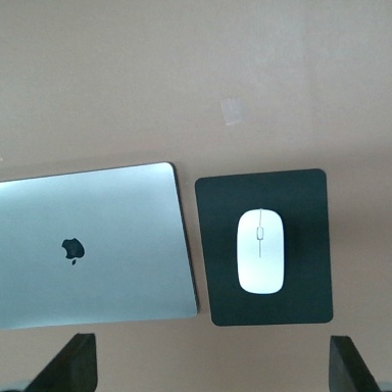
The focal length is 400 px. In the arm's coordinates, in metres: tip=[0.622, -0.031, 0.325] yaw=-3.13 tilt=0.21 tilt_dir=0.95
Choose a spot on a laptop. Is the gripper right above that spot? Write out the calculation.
Laptop: pixel (77, 242)
Going straight down, the gripper lands at: (263, 177)
Error right in the image ~ -0.247 m
Error up in the image ~ -0.086 m
Image right, in the arm's axes = (cos(yaw), sin(yaw)) = (cos(-3.13), sin(-3.13)) = (-1.000, -0.012)
Image up, in the arm's axes = (-sin(yaw), cos(yaw)) = (0.012, -1.000)
Move = error right * image right + error up * image up = -0.247 * (-1.000, -0.012) + (-0.086) * (0.012, -1.000) = (0.246, 0.089) m
New position = tip + move = (0.622, -0.031) + (0.246, 0.089) = (0.868, 0.058) m
Distance to move = sqrt(0.246**2 + 0.089**2) = 0.262 m
Lined up (within 0.02 m)? 0.262 >= 0.02, so no
